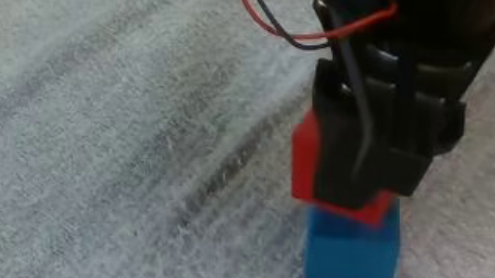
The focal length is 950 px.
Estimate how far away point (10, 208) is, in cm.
48.2
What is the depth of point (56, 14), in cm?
57.2
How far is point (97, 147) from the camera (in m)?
0.503
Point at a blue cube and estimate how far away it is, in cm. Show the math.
Position in the image: (347, 253)
Opposite edges: (305, 245), (398, 245)
Apparent size = 398 - 305 = 93 px
Real size ≈ 4.0 cm
Depth = focal length * real size / apparent size = 950 * 4.0 / 93 = 40.9 cm
